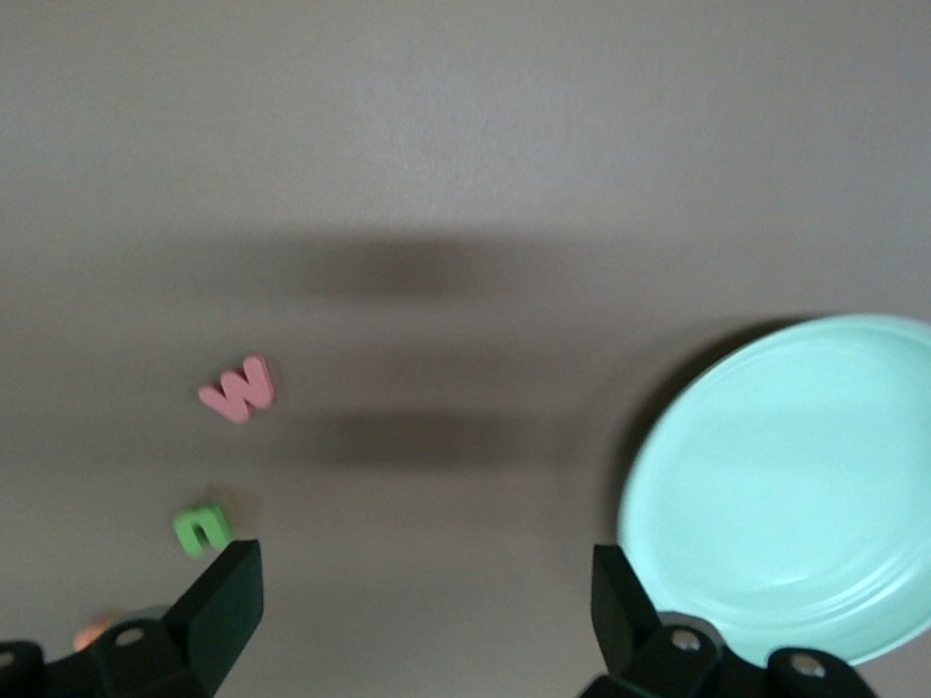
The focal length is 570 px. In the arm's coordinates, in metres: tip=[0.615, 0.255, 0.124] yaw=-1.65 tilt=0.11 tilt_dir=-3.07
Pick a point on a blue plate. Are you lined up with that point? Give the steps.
Blue plate: pixel (774, 522)
Where the gripper would land: (440, 412)
Offset right in the image ≈ 0.179 m
Offset up in the image ≈ -0.067 m
Image right, in the arm's axes = (cos(yaw), sin(yaw)) = (cos(-1.65), sin(-1.65)) = (-0.079, -0.997)
Image up, in the arm's axes = (-sin(yaw), cos(yaw)) = (0.997, -0.079)
Move = offset right × image right + offset up × image up = 0.179 × (-0.079, -0.997) + (-0.067) × (0.997, -0.079) = (-0.081, -0.173) m
Goal = tip + move = (0.615, 0.255) + (-0.081, -0.173) = (0.534, 0.082) m
Distance to move = √((-0.081)² + (-0.173)²) = 0.191 m
Lined up (within 0.02 m)? 0.191 ≥ 0.02, so no
